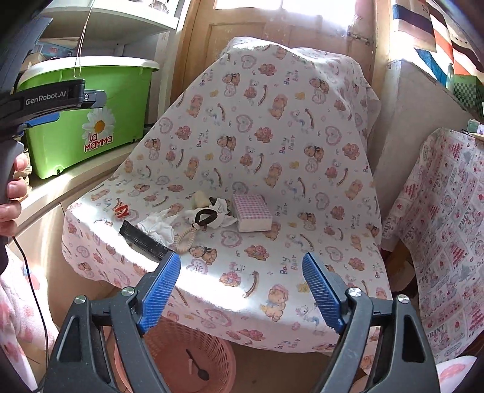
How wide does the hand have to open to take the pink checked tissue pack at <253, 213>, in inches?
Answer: Approx. 2.1 in.
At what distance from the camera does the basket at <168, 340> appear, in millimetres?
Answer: Approx. 385 mm.
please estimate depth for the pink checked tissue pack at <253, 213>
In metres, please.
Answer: Approx. 0.277 m.
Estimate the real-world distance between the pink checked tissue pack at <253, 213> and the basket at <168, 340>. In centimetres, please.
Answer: Approx. 44.1 cm.
